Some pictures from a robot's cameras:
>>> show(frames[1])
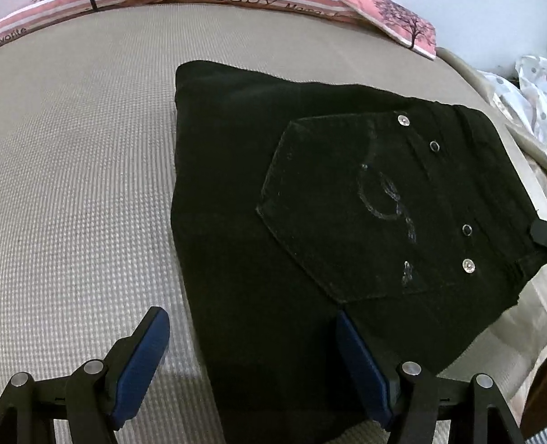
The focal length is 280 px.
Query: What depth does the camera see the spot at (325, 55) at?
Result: 12.0 in
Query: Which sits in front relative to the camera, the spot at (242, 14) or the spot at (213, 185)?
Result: the spot at (213, 185)
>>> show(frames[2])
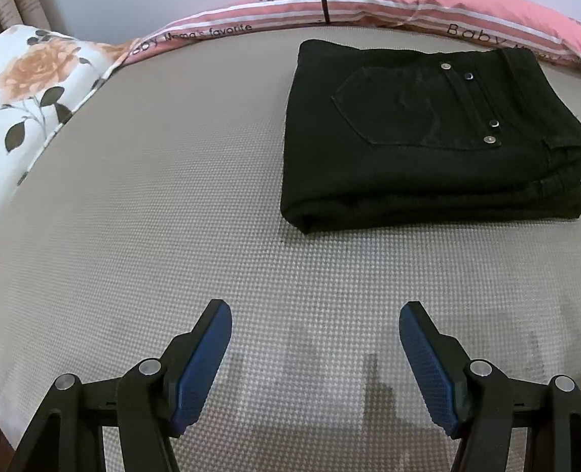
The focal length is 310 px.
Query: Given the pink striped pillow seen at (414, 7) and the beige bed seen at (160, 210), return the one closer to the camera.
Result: the beige bed
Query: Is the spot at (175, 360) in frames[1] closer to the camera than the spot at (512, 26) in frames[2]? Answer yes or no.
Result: yes
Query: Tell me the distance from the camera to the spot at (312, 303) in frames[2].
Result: 7.2 in
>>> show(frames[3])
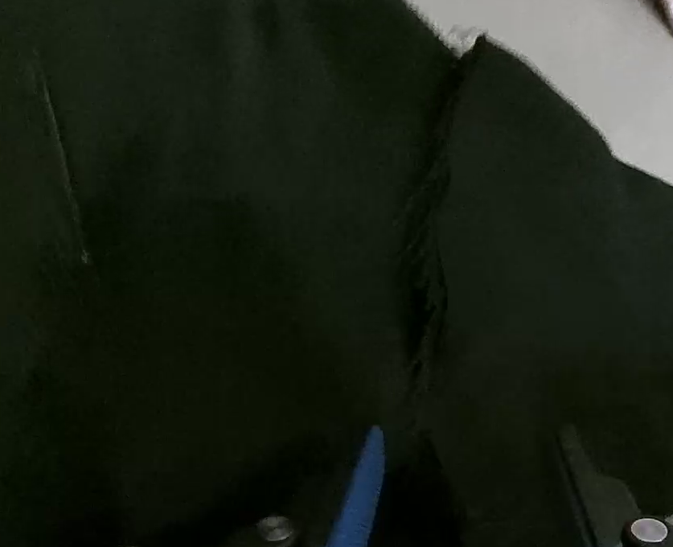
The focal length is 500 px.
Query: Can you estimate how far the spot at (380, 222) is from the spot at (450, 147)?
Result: 1.7 in
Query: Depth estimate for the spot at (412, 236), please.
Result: 6.1 in
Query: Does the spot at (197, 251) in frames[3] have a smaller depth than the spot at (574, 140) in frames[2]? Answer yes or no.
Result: yes
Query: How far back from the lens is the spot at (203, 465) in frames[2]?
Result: 5.4 in
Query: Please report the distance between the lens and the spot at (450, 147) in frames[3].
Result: 6.6 in
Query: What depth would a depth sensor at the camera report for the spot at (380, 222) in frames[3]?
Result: 5.9 in
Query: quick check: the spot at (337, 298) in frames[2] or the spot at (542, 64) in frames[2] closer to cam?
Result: the spot at (337, 298) in frames[2]
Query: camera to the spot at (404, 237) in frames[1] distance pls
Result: 5.7 in
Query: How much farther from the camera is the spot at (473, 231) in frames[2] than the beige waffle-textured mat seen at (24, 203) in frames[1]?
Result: 2.3 in
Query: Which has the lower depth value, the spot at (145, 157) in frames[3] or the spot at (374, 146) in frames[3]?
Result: the spot at (145, 157) in frames[3]
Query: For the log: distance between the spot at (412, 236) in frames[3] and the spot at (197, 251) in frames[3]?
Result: 2.7 in
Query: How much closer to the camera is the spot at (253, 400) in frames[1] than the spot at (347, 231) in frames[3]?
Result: 1.7 in
